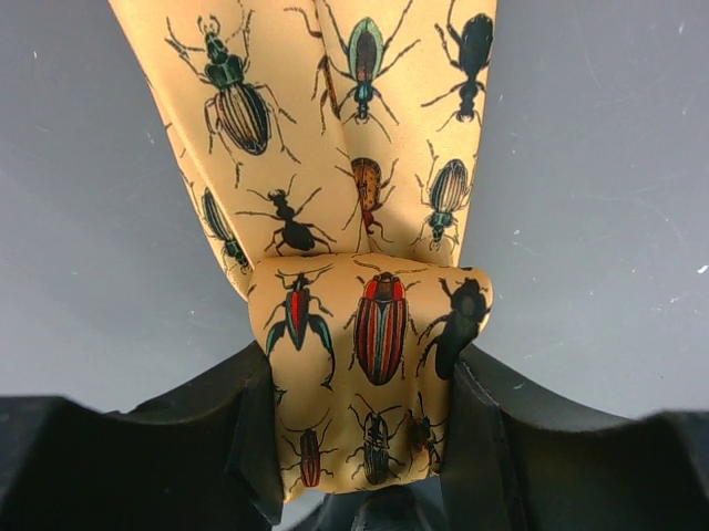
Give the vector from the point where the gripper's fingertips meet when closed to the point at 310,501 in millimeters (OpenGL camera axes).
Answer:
(-23, -87, -45)

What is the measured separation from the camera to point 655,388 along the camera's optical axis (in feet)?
0.588

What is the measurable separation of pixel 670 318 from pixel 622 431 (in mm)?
143

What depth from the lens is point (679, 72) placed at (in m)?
0.098

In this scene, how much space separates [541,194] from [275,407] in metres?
0.090

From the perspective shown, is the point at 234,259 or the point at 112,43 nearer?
the point at 112,43

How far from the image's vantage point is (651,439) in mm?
35

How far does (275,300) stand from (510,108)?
2.88 inches

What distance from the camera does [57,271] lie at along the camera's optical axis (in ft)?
0.435

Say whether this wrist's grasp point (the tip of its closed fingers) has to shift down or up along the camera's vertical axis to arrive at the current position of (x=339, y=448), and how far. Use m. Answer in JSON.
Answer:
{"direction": "down", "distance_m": 0.028}

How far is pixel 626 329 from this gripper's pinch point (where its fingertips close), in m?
0.096

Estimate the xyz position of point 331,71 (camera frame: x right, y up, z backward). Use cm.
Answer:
(-0.6, 4.3, -9.4)

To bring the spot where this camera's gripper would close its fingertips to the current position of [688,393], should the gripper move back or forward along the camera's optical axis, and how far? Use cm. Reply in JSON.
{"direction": "forward", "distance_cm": 3.2}

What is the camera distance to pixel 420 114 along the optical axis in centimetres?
10.3

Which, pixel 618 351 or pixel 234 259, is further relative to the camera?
pixel 618 351

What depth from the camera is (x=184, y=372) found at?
0.165 meters

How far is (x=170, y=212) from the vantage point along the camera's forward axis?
0.393 ft

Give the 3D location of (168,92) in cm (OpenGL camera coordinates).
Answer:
(-3.8, 3.4, -8.5)

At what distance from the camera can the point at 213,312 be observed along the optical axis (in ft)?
0.476

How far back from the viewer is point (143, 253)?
0.129 meters

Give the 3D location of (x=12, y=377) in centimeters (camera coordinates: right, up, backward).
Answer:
(-13.4, -4.3, -16.5)

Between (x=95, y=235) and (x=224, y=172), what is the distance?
0.053 metres

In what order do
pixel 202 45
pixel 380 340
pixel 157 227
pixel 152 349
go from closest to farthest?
pixel 202 45
pixel 380 340
pixel 157 227
pixel 152 349

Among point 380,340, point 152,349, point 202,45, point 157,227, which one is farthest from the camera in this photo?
point 152,349

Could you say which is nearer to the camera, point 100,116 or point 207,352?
point 100,116

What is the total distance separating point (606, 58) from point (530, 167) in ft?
0.095

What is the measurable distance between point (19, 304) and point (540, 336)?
17.9 cm
